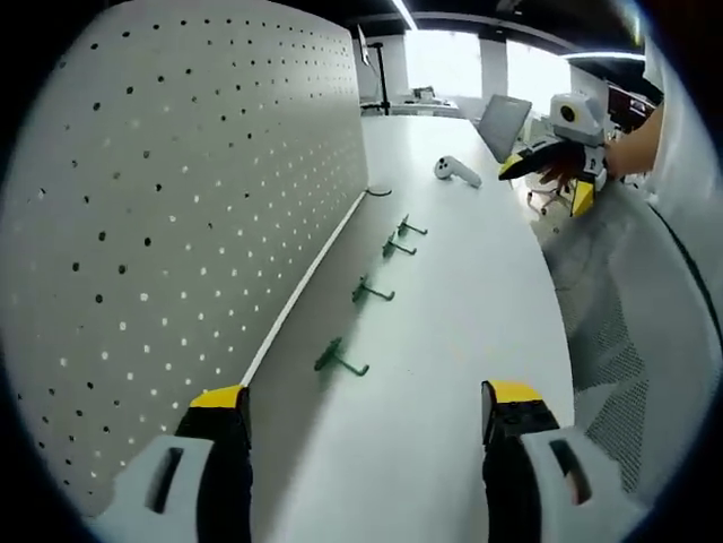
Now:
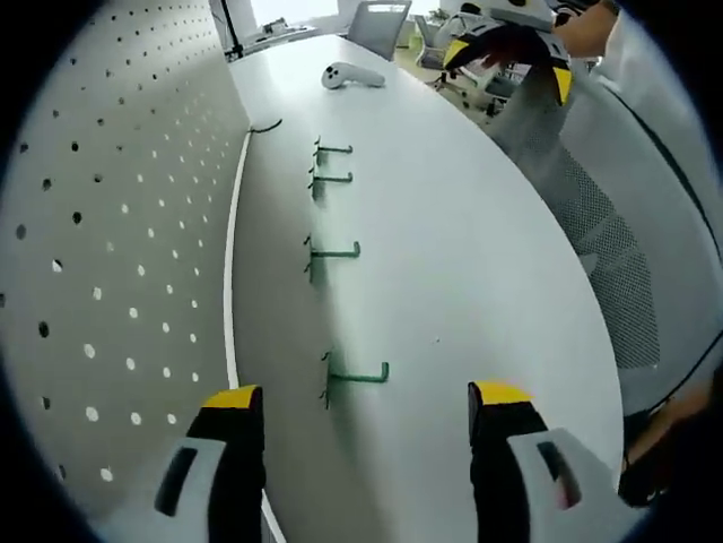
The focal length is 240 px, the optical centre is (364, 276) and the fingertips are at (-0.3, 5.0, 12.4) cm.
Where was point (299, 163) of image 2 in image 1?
[386, 229]
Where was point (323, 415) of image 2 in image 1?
[312, 373]
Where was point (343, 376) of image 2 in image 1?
[338, 358]
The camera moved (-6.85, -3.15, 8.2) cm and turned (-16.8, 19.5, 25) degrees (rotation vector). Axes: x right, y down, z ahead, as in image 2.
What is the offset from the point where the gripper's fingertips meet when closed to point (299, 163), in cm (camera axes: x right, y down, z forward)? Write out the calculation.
Match in image 1: (386, 229)
Lens distortion: too large to triangulate
Estimated depth ≈ 26.0 cm
Right of the camera ≈ -7.9 cm
Down from the camera ≈ -13.7 cm
From the fingertips = (right, down, depth) − fingertips = (-7.9, -13.7, 26.0) − (-0.3, 5.0, 12.4) = (-7.6, -18.7, 13.6) cm
Between the fingers? no
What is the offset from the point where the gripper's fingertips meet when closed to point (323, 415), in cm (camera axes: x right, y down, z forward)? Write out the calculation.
Match in image 1: (312, 373)
Lens distortion: too large to triangulate
Estimated depth ≈ 14.6 cm
Right of the camera ≈ -2.9 cm
Down from the camera ≈ 9.8 cm
From the fingertips = (right, down, depth) − fingertips = (-2.9, 9.8, 14.6) − (-0.3, 5.0, 12.4) = (-2.6, 4.8, 2.2) cm
Between the fingers? no
